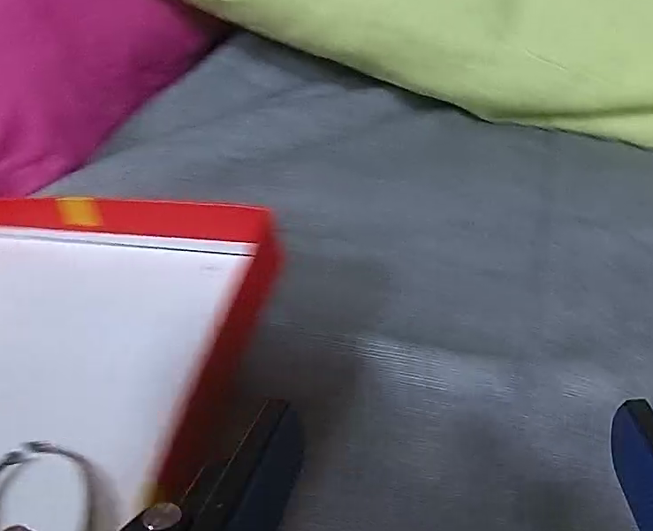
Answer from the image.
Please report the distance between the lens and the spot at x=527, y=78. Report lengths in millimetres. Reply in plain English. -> Roughly 327 millimetres from the viewpoint.
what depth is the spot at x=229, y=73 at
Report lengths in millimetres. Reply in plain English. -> It's 429 millimetres away.
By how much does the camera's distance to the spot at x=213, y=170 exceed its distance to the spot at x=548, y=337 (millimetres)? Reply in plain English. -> 124 millimetres behind.
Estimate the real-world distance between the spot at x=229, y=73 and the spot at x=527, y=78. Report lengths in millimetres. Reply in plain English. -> ~241 millimetres
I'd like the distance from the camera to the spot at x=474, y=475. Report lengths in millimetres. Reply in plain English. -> It's 177 millimetres away.
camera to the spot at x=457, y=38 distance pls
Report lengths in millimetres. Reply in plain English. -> That's 331 millimetres.
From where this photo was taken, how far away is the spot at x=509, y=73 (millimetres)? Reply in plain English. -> About 329 millimetres.
